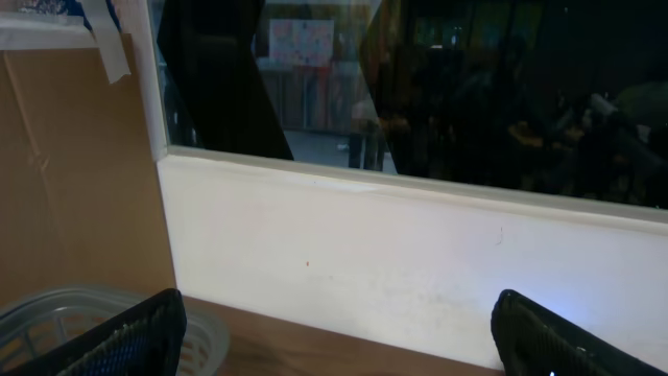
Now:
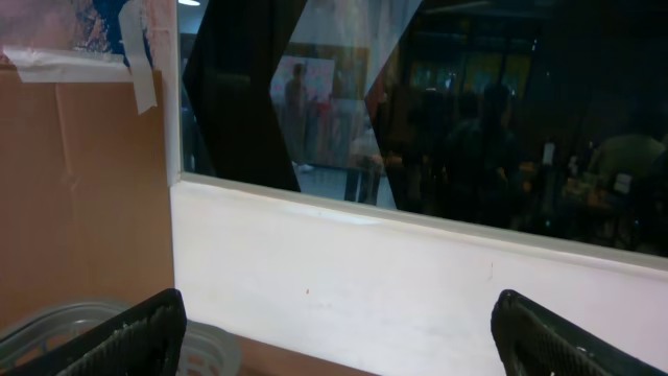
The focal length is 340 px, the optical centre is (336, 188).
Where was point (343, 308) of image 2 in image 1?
[346, 279]
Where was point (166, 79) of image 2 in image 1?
[138, 44]
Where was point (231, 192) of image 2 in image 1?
[220, 165]
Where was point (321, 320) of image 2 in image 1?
[324, 292]
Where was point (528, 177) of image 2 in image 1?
[541, 132]
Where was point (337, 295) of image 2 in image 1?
[338, 266]
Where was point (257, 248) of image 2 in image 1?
[252, 221]
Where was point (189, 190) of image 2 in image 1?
[177, 164]
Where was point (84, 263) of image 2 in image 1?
[68, 247]
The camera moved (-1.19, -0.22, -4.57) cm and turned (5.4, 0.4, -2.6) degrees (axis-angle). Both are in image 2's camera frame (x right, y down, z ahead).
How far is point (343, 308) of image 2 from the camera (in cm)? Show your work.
Same point in image 1: (346, 279)
Lens distortion: small
Without the rotation = (346, 279) rotated by (-5.4, -0.4, 2.6) degrees = (339, 315)
Disparity in y = 315 - 308 = 7 px, too small to triangulate
Depth ≈ 74.7 cm
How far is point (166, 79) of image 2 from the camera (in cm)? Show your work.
Same point in image 1: (138, 44)
Lens distortion: small
Without the rotation = (138, 44) rotated by (-5.4, -0.4, 2.6) degrees = (148, 71)
Disparity in x = 148 - 166 = -18 px
Pixels from centre = 148 - 336 = -188 px
Depth = (focal length × move right - pixels from centre × move ahead) / disparity = (340 × (-1.19) - (-188) × (-4.57)) / (-18) = (-404.6 - 859.16) / (-18) = -1263.76 / (-18) = 70.2 cm
